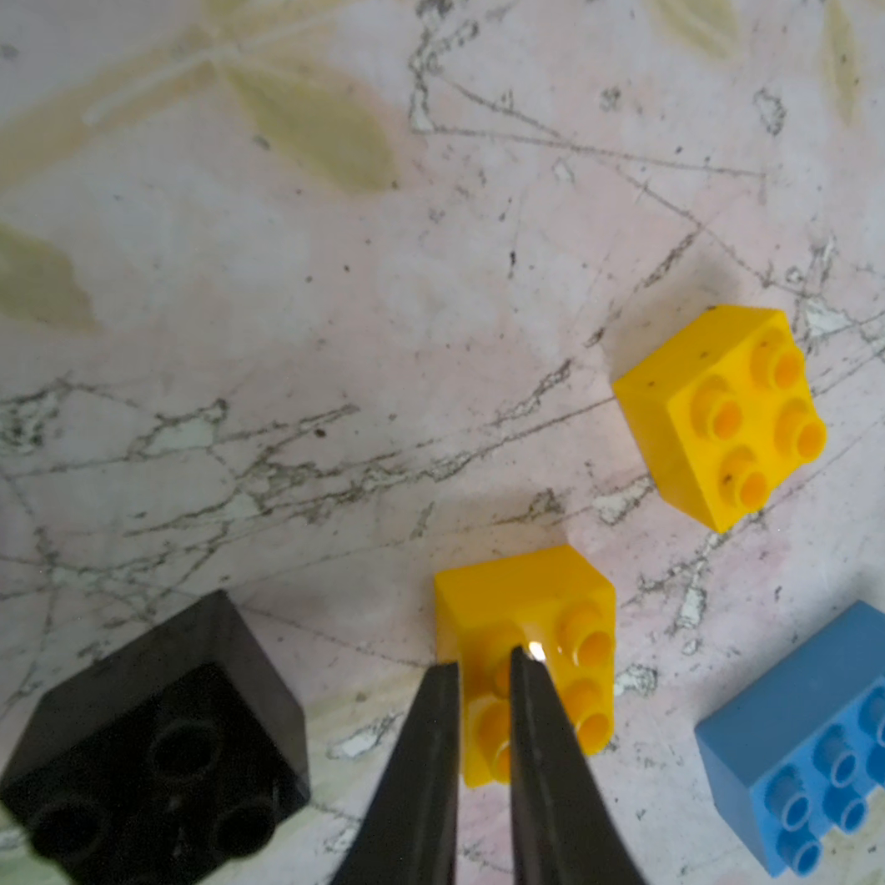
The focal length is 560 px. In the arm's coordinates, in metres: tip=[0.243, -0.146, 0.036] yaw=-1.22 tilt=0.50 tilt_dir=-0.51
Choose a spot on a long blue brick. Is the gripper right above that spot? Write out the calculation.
Long blue brick: at (822, 731)
Spot straight below the gripper: (484, 694)
Error right in the image ≈ 0.091 m
Error up in the image ≈ -0.036 m
Image right, in the arm's axes = (cos(yaw), sin(yaw)) = (cos(-1.22), sin(-1.22)) = (0.344, -0.939)
Image up, in the arm's axes = (-sin(yaw), cos(yaw)) = (0.939, 0.344)
Move = error right × image right + error up × image up = 0.091 × (0.344, -0.939) + (-0.036) × (0.939, 0.344) = (-0.002, -0.098) m
New position = tip + move = (0.243, -0.146) + (-0.002, -0.098) = (0.241, -0.244) m
Length of the move = √((-0.002)² + (-0.098)²) = 0.098 m
Lined up (within 0.02 m)? 0.098 ≥ 0.02, so no
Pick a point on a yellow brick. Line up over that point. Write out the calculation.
Yellow brick: at (716, 401)
Spot straight below the gripper: (484, 694)
Error right in the image ≈ 0.045 m
Error up in the image ≈ 0.045 m
Image right, in the arm's axes = (cos(yaw), sin(yaw)) = (cos(-1.22), sin(-1.22)) = (0.344, -0.939)
Image up, in the arm's axes = (-sin(yaw), cos(yaw)) = (0.939, 0.344)
Move = error right × image right + error up × image up = 0.045 × (0.344, -0.939) + 0.045 × (0.939, 0.344) = (0.058, -0.027) m
New position = tip + move = (0.243, -0.146) + (0.058, -0.027) = (0.301, -0.173) m
Length of the move = √(0.058² + (-0.027)²) = 0.064 m
Lined up already (within 0.02 m)? 0.064 ≥ 0.02, so no
